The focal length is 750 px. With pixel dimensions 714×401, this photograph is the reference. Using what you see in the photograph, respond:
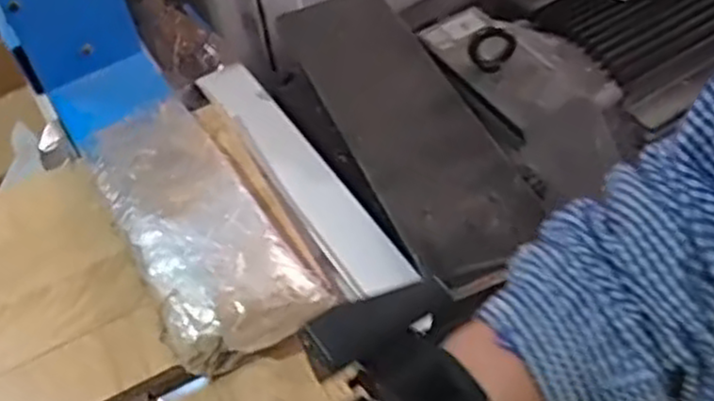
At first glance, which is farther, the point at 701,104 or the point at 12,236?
the point at 12,236

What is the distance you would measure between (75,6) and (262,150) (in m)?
0.17

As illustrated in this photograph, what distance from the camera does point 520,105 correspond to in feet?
1.92

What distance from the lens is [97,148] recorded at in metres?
0.54

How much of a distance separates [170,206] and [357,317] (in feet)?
0.62

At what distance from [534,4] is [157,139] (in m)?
0.40

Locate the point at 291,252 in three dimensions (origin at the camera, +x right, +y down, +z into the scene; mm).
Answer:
(-41, 32, 468)

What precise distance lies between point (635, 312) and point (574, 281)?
0.03 m

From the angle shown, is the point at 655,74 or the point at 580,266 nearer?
the point at 580,266

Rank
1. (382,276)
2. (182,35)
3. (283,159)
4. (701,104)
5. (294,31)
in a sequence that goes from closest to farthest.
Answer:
(701,104) → (382,276) → (283,159) → (294,31) → (182,35)

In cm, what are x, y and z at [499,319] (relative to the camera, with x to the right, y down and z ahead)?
(6.2, 5.2, 32.9)

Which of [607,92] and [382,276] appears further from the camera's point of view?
[607,92]

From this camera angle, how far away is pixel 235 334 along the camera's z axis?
42.0 centimetres

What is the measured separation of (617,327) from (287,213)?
0.26m

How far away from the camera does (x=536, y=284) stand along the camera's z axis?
0.33 metres

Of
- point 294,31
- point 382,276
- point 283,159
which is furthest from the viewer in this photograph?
point 294,31

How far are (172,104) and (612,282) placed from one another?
35.4cm

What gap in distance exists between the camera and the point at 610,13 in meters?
0.68

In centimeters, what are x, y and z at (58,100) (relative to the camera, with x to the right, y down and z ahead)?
(-22.8, -7.7, 57.7)

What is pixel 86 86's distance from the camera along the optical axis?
57.4 cm

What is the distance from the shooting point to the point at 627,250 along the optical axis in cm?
30.9

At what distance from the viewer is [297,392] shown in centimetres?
42.0

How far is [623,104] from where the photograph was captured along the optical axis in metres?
0.65
